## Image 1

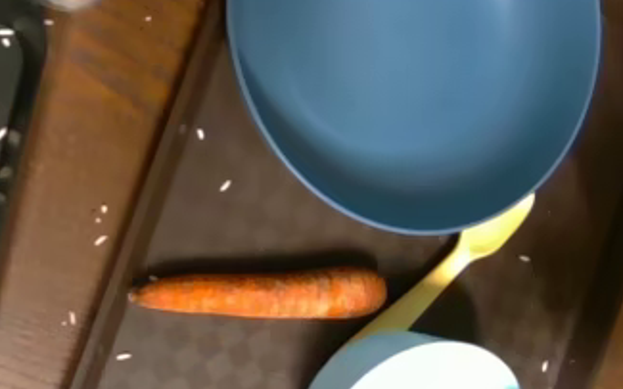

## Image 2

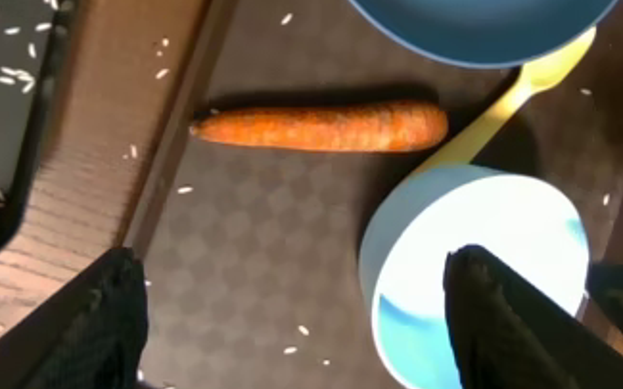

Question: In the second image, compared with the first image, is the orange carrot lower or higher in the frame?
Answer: higher

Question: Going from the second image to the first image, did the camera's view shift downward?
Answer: no

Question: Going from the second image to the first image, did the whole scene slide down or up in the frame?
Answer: down

